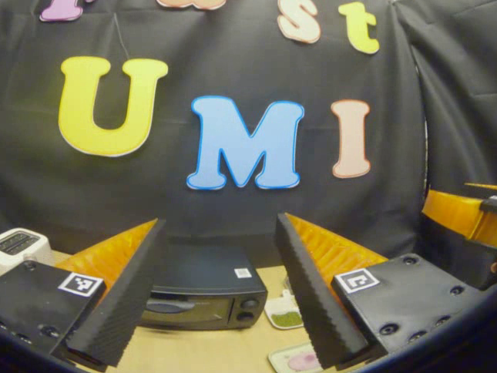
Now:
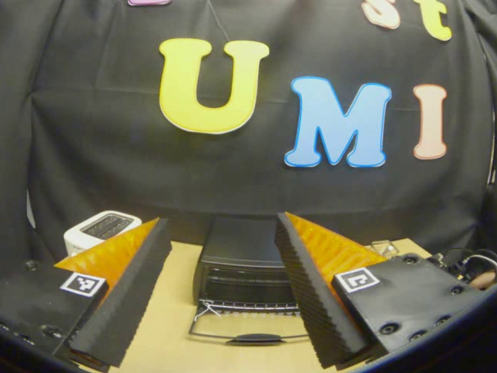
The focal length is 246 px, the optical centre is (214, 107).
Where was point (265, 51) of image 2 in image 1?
[164, 69]
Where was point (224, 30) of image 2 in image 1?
[125, 48]
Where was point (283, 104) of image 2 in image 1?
[183, 125]
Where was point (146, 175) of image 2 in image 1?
[51, 196]
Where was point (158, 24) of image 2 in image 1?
[65, 40]
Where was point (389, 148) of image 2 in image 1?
[303, 168]
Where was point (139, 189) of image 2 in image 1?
[45, 208]
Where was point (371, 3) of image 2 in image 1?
[288, 16]
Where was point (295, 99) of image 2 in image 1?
[196, 119]
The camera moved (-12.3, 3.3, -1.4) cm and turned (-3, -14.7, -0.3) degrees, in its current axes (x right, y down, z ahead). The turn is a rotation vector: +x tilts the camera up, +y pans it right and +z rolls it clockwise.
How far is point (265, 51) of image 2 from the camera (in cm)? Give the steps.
Same point in image 1: (164, 69)
Lens distortion: too large to triangulate
Depth by eye ≈ 75.7 cm
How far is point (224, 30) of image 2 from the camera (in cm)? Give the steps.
Same point in image 1: (125, 48)
Lens distortion: too large to triangulate
Depth by eye ≈ 79.2 cm
